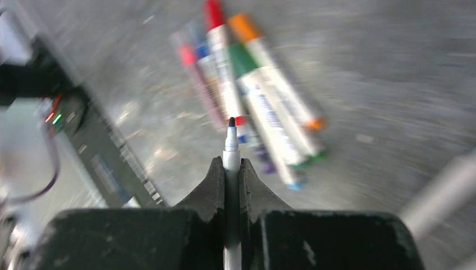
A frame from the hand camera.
Operator: What is the depth value of the green cap located at (243, 63)? (Unit: centimetres)
Robot: 21.1 centimetres.
Operator: What is the depth value of the thin white pen barrel located at (450, 189)? (Unit: centimetres)
Robot: 15.6 centimetres.
Operator: Can I get the width of the green cap located at (243, 63)? (Unit: centimetres)
Robot: 1.7 centimetres.
Operator: The thin white pen barrel located at (450, 189) to the green cap located at (243, 63), how far? (Unit: centimetres)
Robot: 17.3 centimetres.
